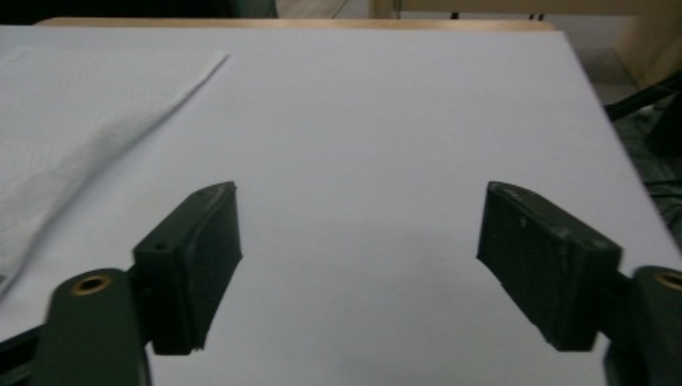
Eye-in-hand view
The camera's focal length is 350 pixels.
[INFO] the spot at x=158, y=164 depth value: 25.0 centimetres.
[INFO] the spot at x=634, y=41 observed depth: 153.7 centimetres.
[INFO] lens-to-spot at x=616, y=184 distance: 19.7 centimetres.
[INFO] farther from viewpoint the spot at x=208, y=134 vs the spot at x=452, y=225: The spot at x=208, y=134.
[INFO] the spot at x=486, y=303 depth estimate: 15.5 centimetres.
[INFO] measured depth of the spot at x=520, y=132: 23.9 centimetres.
